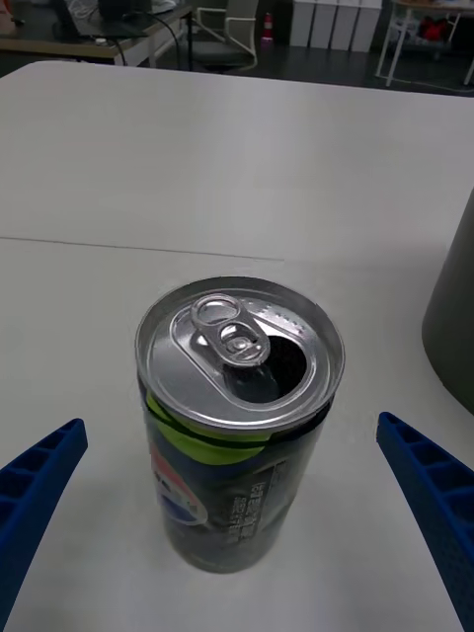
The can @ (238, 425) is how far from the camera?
around 8.3cm
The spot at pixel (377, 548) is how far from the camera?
around 16.0cm
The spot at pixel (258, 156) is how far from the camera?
around 46.7cm
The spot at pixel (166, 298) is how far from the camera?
around 10.8cm
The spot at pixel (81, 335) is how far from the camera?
around 23.7cm
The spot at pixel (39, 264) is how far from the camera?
around 28.6cm
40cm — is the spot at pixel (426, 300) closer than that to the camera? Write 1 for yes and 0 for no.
1
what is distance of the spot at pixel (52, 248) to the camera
around 30.2cm
